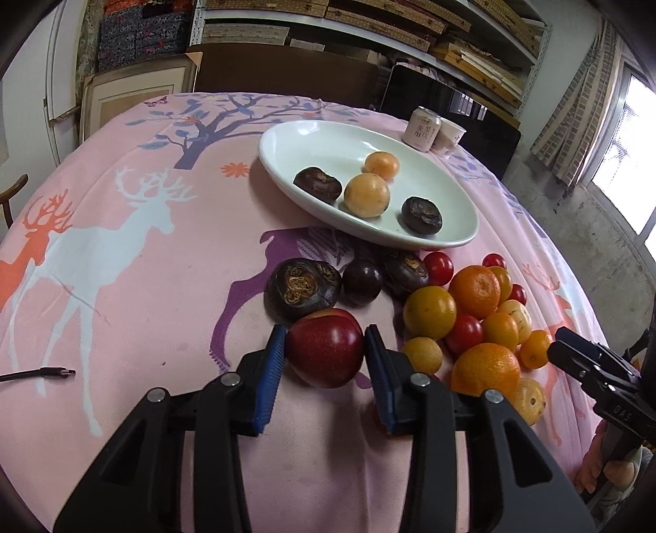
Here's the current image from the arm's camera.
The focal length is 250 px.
What's the range from the camera to the red apple at column 326, row 353?
=> Approx. 10.6cm
Answer this for the image: the point at column 420, row 265 closer to the camera than the point at column 348, row 171? Answer yes or no.
=> Yes
Tell me: the point at column 317, row 255 or the white oval plate at column 311, row 144, which is nearer the camera?
=> The point at column 317, row 255
